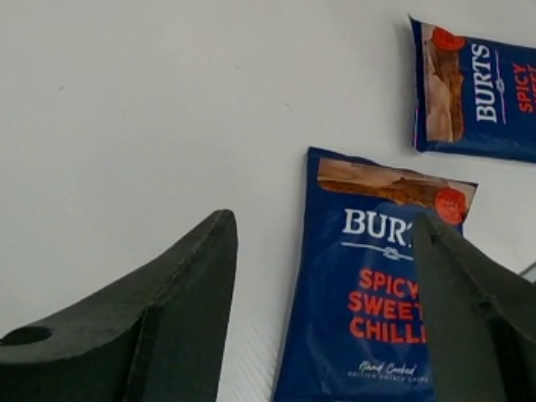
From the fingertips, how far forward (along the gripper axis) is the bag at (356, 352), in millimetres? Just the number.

68

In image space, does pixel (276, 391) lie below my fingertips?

yes

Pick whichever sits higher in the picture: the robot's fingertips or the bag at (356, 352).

the robot's fingertips

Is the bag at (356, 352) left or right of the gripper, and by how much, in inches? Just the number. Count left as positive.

-0.6

